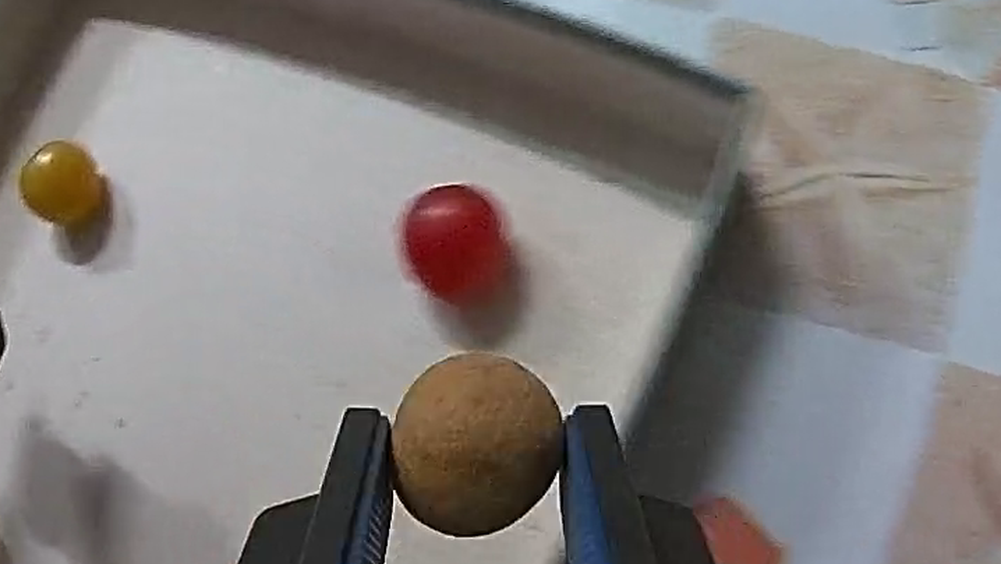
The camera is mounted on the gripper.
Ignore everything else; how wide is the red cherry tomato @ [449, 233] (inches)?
0.8 inches
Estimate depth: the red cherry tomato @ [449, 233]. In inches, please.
6.6 inches
